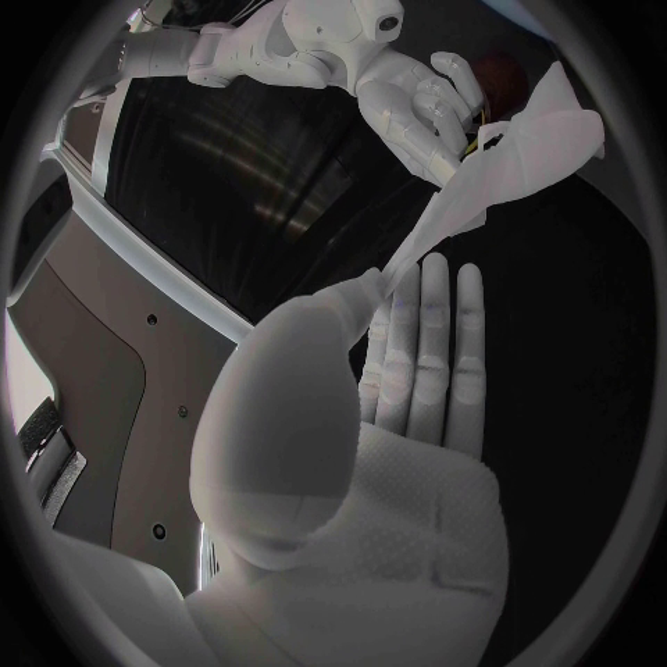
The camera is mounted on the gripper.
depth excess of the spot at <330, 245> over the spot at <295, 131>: 39.1 cm
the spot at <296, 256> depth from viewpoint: 119.9 cm
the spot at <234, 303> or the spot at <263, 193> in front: the spot at <263, 193>
